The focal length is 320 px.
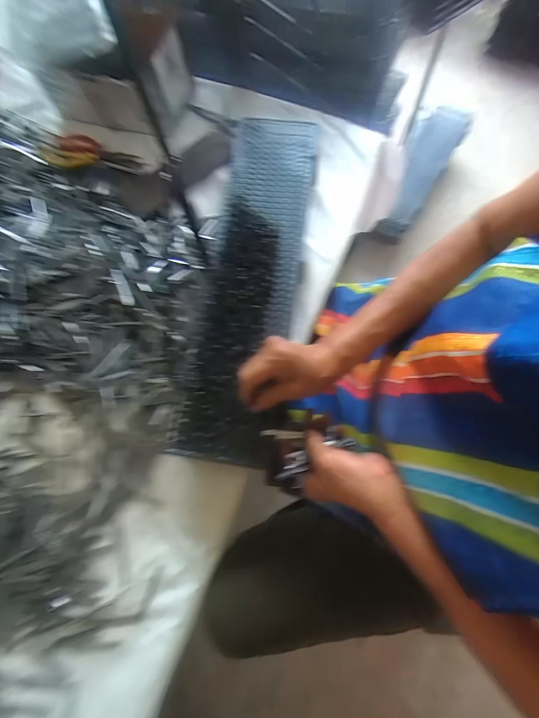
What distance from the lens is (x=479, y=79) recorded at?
1.463m

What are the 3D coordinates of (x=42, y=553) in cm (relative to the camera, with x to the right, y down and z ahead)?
(-30.9, 26.4, 43.0)

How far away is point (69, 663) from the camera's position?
15.47 inches

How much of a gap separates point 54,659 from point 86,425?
0.288 metres

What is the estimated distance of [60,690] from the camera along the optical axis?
383 millimetres

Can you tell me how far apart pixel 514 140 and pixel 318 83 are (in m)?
1.111

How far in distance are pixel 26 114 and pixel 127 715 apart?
1.122 m

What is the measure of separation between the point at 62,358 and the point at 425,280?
542 millimetres

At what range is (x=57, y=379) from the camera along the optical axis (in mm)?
507

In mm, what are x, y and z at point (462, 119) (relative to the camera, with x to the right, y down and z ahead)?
(743, -924, 1219)

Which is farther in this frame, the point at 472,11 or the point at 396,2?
the point at 472,11

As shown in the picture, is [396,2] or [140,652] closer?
[140,652]

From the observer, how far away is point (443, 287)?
33.7 centimetres

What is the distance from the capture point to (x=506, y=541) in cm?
20.3

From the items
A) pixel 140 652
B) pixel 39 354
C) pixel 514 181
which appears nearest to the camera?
pixel 140 652

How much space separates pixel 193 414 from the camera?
408 mm

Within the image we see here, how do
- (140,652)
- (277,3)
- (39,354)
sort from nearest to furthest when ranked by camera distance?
(140,652) → (39,354) → (277,3)

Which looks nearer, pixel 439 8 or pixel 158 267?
pixel 158 267

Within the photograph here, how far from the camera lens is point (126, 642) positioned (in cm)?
39.8

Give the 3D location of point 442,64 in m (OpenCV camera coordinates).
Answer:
(0.804, -1.367, 1.471)

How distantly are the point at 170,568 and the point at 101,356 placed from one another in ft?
1.085

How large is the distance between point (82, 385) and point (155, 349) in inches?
5.11

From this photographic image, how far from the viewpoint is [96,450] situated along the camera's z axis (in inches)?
18.73
